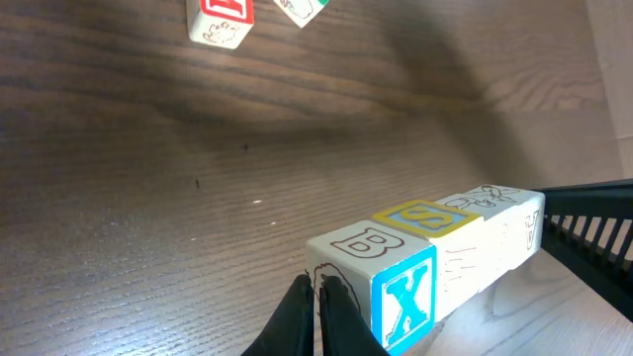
Give the two-axis move, ignoring depth, that centers the gripper on the block at pixel (221, 19). Use inches. Format: JSON Positive means left and up. -> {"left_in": 2.1, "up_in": 2.9}
How far past the fingertips, in the pointing direction, is the block at pixel (221, 19) (inches)? Format: JSON -> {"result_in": 5.0}
